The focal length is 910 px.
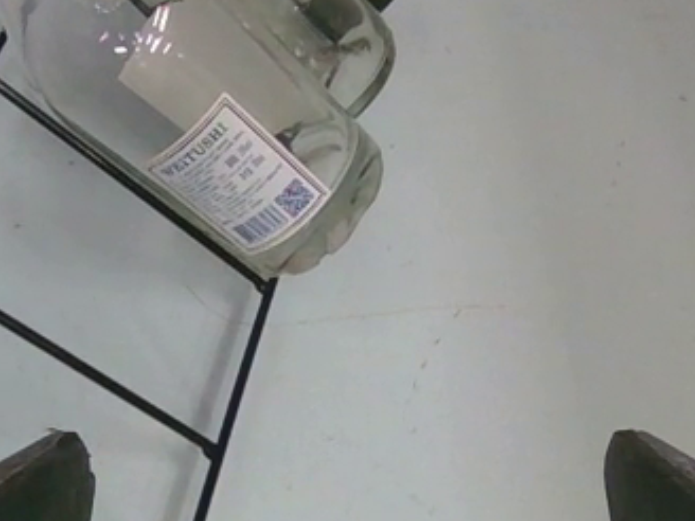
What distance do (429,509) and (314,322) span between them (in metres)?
0.109

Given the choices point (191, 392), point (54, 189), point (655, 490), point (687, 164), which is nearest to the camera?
point (655, 490)

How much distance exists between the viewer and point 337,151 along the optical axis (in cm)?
40.9

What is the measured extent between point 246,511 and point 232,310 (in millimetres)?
104

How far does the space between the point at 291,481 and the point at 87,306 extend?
0.136 m

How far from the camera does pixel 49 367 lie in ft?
1.409

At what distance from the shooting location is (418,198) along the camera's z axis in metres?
0.500

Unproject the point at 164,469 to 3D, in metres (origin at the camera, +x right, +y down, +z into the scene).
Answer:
(-0.083, 0.094, 0.404)

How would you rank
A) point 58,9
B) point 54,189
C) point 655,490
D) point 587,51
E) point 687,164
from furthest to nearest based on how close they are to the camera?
point 587,51, point 687,164, point 54,189, point 58,9, point 655,490

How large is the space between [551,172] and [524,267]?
6.9 centimetres

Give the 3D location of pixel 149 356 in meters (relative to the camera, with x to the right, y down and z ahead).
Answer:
(-0.095, 0.047, 0.436)

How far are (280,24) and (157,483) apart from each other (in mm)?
229

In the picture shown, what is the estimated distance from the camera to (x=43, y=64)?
0.366 m

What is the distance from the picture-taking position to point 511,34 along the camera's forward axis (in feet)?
1.889

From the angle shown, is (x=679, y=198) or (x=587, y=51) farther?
(x=587, y=51)

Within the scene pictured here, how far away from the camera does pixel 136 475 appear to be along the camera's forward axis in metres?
0.402

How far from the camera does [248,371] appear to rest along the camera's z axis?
430 millimetres

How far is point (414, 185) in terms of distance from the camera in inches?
19.88

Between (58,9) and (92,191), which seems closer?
(58,9)

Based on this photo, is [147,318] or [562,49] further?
[562,49]

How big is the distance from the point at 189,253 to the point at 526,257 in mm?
176

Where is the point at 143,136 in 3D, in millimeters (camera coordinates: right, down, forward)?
(-82, -49, 372)

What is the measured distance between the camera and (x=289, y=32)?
0.463 meters
